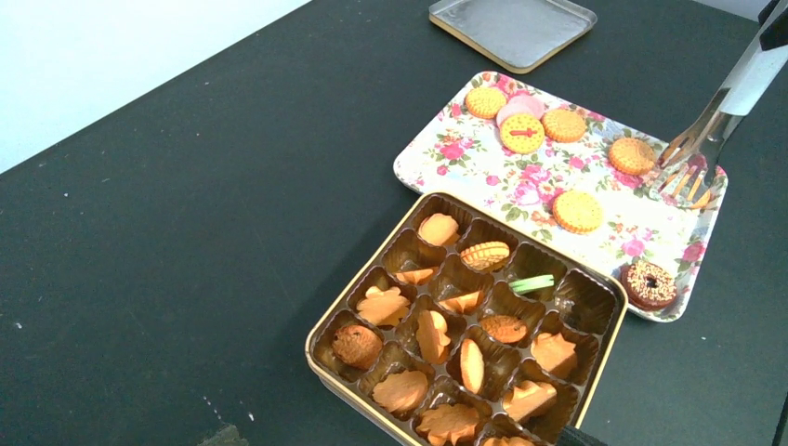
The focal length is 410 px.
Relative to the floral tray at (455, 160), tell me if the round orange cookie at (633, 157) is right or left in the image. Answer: Right.
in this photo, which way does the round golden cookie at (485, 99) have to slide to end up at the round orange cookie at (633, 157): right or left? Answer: Right.
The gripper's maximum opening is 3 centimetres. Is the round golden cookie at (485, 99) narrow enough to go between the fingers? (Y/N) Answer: N.
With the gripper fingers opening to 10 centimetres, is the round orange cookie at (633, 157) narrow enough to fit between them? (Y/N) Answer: Y.
